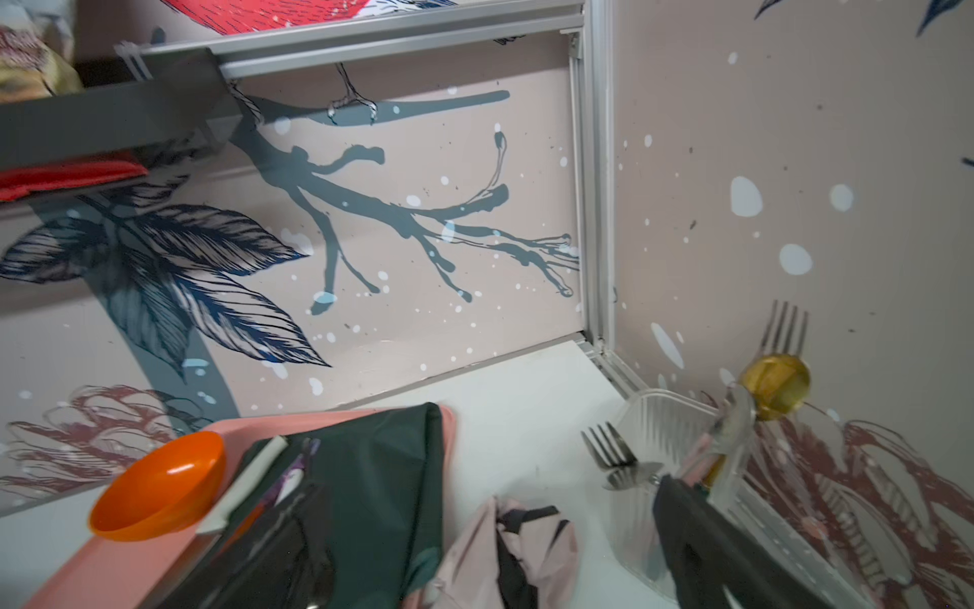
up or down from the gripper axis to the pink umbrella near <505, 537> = down
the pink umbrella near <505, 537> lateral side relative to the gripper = right
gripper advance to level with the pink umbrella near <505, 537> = 9.1 cm
